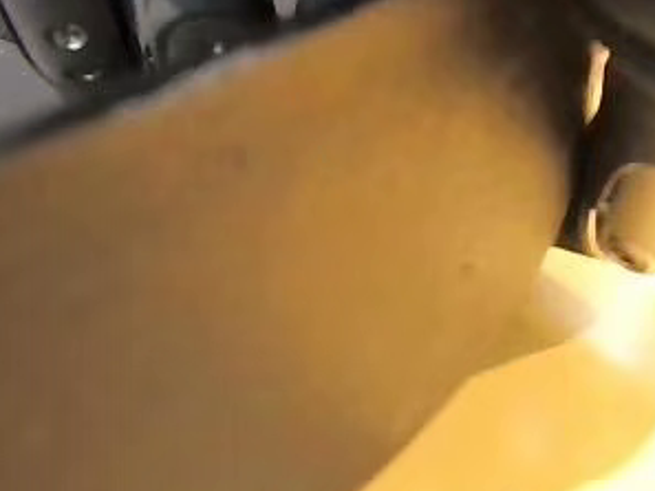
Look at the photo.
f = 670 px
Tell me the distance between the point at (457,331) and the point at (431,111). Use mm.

35

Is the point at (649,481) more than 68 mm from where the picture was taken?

yes

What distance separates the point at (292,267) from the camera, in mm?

77

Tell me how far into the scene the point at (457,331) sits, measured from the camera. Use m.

0.097

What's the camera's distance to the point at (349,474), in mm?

100

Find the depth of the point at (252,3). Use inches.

4.0

